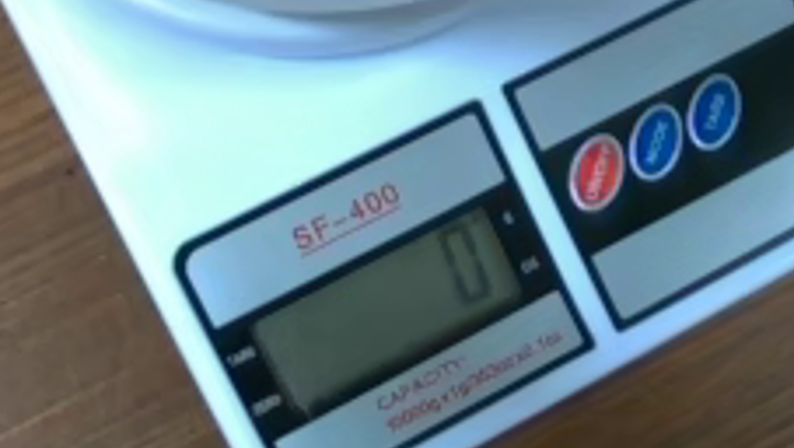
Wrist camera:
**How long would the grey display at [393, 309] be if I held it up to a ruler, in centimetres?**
5.1 centimetres

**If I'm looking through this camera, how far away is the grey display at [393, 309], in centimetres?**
22.2 centimetres

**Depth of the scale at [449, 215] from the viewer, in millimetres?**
224 millimetres

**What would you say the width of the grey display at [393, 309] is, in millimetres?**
20 millimetres

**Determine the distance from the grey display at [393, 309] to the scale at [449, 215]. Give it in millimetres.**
22 millimetres

